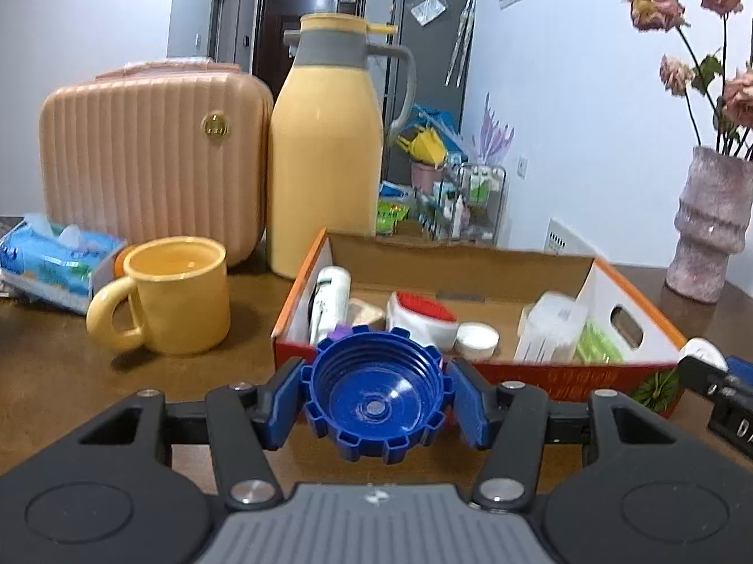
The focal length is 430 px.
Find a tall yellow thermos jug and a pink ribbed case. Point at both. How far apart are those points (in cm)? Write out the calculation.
Tall yellow thermos jug: pixel (328, 128), depth ≈ 44.8 cm
Pink ribbed case: pixel (131, 164), depth ≈ 42.7 cm
Difference in the image plane ≈ 23.4 cm
Depth difference = 44.8 − 42.7 = 2.1 cm
Distance = √(difference in the image plane² + depth difference²) = √(23.4² + 2.1²) = 23.5 cm
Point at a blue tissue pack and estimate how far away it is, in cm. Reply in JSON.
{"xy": [59, 264], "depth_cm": 34.4}
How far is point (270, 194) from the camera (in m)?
0.489
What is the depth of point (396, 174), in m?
3.084
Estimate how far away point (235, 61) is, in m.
3.697
